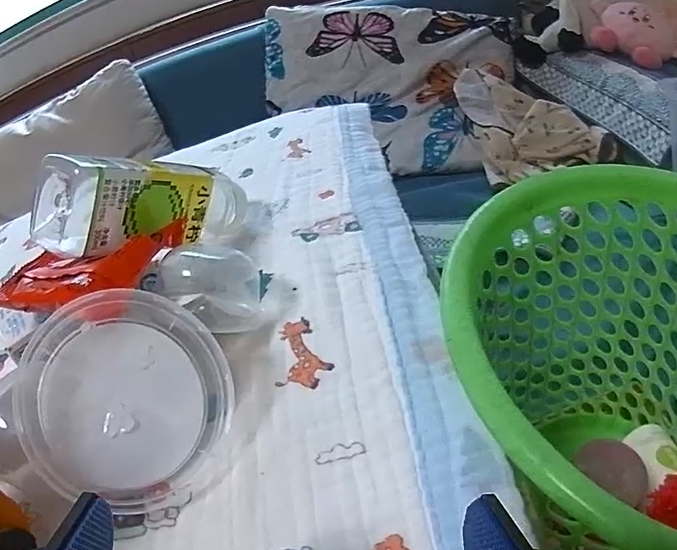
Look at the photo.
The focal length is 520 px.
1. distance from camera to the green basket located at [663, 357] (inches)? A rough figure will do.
14 in
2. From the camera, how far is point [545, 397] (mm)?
408 mm
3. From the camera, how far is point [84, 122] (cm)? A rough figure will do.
112 cm
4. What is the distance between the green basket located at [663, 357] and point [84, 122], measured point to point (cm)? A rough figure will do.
123 cm
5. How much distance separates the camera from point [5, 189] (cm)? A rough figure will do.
112 cm
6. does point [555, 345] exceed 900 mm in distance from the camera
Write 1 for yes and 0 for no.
0
